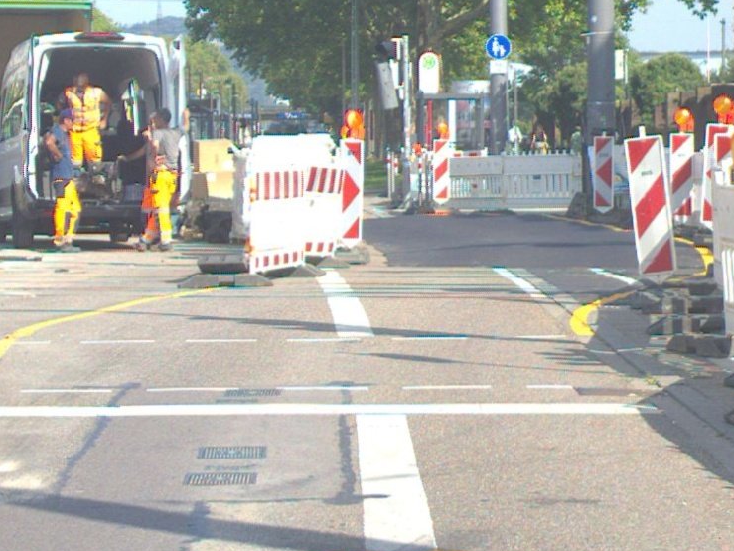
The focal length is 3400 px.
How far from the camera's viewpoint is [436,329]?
23.1 metres

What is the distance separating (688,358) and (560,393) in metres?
2.13

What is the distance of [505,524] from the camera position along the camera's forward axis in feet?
40.5

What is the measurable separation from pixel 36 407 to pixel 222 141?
32.1m

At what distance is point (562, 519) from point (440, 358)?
309 inches

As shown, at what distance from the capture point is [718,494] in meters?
13.4

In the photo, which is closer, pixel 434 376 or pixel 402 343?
pixel 434 376

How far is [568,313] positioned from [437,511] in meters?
11.7

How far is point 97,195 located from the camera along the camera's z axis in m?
42.8

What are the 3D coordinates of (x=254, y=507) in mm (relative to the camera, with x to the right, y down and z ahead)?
(-432, 887, 13140)

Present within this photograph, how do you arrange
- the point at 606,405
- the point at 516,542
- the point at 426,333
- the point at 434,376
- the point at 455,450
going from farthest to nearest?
the point at 426,333 > the point at 434,376 > the point at 606,405 > the point at 455,450 > the point at 516,542

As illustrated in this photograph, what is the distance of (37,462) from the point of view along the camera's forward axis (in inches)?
581

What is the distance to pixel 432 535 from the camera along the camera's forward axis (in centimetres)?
1209

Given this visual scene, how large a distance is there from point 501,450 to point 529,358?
5.25 m

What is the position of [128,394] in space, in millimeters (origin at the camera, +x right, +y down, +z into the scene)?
(-1265, 627, 18121)

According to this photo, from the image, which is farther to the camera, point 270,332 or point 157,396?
point 270,332

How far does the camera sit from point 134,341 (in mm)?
22140

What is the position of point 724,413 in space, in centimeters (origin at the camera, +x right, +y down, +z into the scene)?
(176, 67, 1678)

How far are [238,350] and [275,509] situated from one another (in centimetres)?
836

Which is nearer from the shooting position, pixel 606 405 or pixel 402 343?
pixel 606 405

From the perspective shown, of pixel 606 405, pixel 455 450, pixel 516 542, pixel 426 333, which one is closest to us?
pixel 516 542

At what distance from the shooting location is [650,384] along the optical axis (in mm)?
18926

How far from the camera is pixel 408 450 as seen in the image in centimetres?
1523
